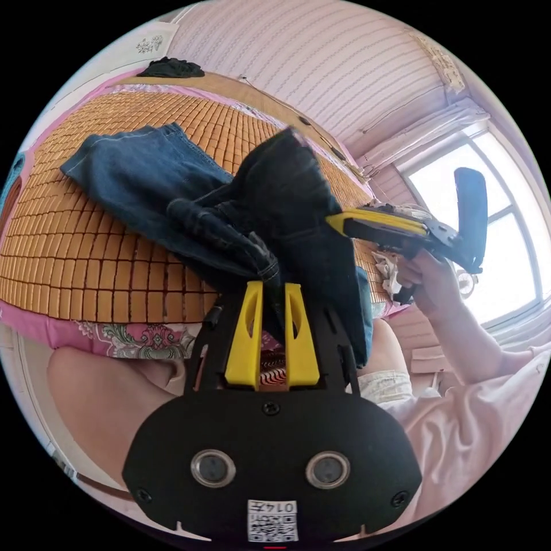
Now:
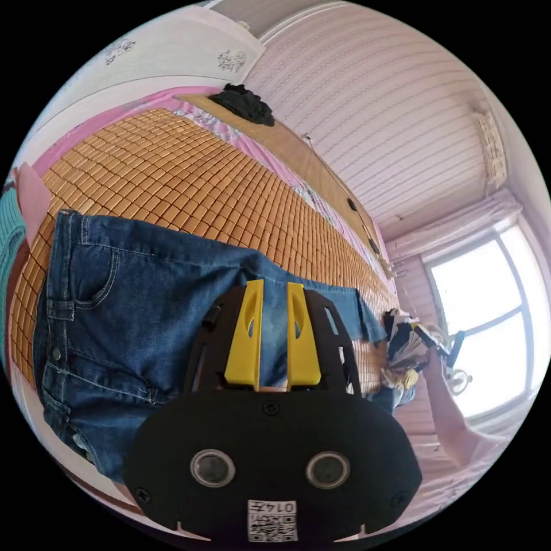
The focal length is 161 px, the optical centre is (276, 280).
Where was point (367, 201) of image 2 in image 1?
[323, 121]
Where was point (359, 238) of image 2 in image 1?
[320, 146]
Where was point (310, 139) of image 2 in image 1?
[247, 78]
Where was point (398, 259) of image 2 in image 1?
[372, 171]
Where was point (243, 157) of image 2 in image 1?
[175, 96]
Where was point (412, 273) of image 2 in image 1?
[390, 182]
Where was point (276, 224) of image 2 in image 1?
[212, 123]
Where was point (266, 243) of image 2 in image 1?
[201, 131]
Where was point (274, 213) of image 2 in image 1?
[208, 118]
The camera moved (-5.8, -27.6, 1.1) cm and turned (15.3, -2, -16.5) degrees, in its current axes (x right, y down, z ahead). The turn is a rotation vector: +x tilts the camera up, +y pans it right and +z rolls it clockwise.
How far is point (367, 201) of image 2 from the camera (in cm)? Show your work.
In image 1: (323, 121)
Lens distortion: too large to triangulate
Estimated depth ≈ 173.7 cm
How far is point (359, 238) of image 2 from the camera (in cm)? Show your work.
In image 1: (320, 146)
Lens distortion: too large to triangulate
Estimated depth ≈ 107.3 cm
